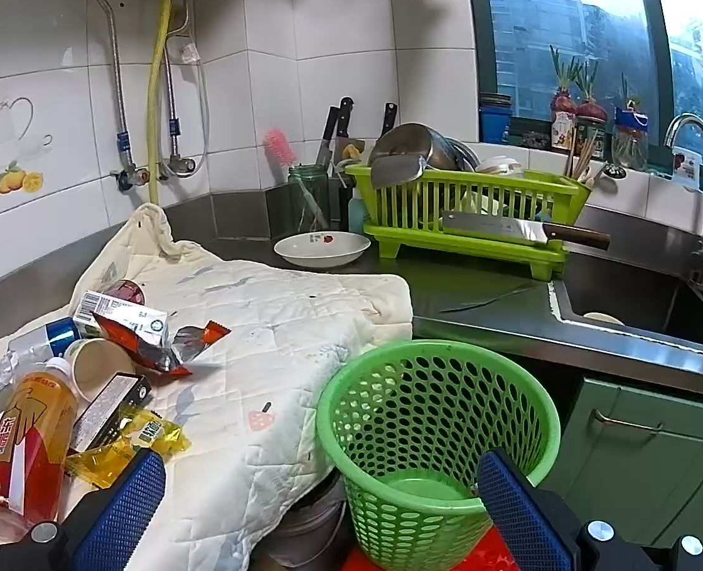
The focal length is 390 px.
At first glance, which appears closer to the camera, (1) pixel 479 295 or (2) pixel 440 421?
(2) pixel 440 421

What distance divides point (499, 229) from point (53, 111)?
832 millimetres

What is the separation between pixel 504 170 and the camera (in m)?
0.728

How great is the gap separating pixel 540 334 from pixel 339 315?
27.5 centimetres

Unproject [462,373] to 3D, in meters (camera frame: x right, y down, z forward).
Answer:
(0.153, 0.117, 0.506)

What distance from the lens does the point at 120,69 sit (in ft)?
2.019

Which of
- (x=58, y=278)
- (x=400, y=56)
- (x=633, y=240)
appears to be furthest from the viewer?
(x=400, y=56)

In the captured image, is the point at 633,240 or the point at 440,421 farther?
the point at 633,240

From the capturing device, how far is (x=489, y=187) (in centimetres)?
62.1

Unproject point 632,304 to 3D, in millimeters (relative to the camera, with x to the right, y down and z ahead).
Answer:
(710, 17, 788)

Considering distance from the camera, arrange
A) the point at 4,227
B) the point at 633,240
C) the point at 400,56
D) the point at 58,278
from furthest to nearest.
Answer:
the point at 400,56
the point at 633,240
the point at 58,278
the point at 4,227

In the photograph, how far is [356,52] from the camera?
0.899m

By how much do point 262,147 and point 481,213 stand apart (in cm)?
53.3

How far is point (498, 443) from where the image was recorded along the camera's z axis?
0.468 m

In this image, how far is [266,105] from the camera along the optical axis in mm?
865

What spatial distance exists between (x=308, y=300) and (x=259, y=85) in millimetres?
598

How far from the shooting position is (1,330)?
443 millimetres

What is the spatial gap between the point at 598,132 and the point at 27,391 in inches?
45.24

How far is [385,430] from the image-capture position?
53.1 centimetres

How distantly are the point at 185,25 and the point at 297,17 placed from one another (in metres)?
0.365

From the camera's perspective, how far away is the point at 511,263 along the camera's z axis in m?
0.729

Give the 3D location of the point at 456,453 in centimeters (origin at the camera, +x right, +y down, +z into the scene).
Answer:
(16.6, 25.1, 53.6)

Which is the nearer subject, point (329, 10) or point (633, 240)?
point (633, 240)
